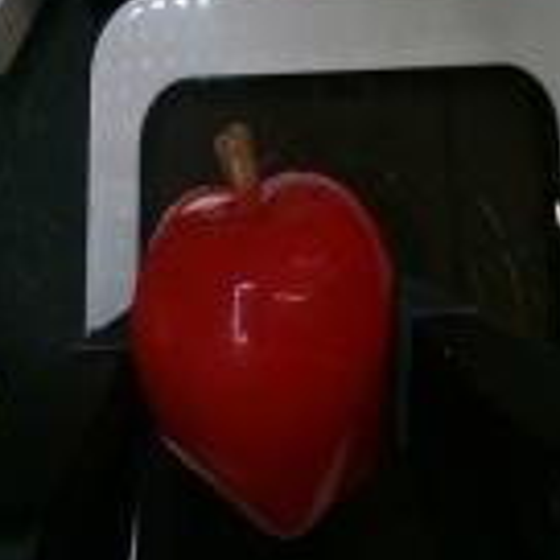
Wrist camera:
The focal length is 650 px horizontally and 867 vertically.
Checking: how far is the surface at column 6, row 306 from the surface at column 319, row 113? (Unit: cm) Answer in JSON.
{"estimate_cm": 10.5}
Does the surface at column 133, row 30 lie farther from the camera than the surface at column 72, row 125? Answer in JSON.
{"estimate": false}
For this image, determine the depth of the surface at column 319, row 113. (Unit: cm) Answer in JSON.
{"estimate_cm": 17.1}
